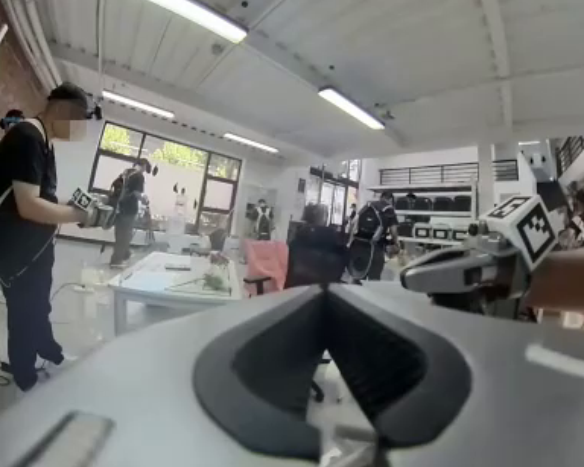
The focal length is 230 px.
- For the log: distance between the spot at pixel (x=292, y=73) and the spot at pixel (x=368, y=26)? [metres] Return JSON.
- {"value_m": 1.0}
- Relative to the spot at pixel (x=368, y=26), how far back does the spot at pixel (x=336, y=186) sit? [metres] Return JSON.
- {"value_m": 3.5}
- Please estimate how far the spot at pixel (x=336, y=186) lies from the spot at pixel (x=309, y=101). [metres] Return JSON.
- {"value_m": 2.2}
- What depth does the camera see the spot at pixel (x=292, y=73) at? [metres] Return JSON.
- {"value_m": 2.1}
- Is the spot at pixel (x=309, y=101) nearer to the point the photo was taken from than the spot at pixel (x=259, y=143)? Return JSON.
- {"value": true}
